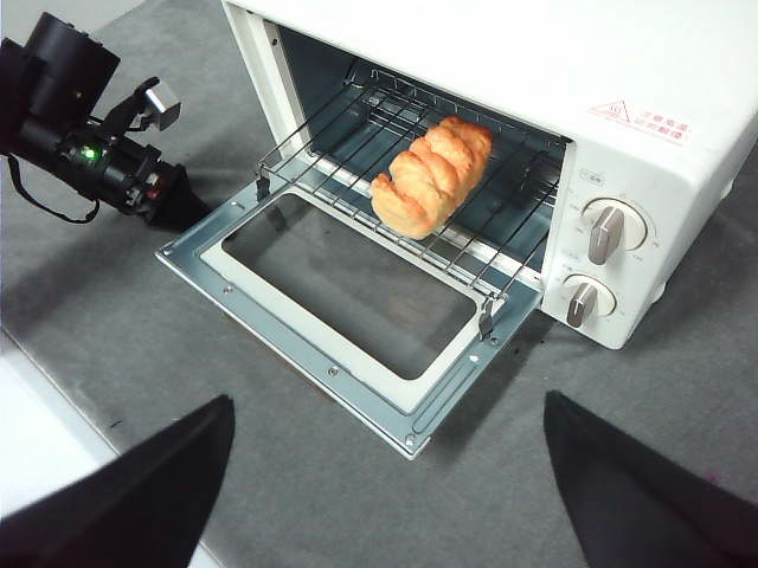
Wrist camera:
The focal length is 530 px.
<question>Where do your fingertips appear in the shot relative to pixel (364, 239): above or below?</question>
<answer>below</answer>
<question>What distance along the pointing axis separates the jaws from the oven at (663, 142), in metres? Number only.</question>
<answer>0.166</answer>
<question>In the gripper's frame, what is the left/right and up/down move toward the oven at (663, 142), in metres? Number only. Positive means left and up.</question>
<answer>-0.135, +0.041</answer>
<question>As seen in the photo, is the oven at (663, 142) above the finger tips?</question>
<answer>yes</answer>
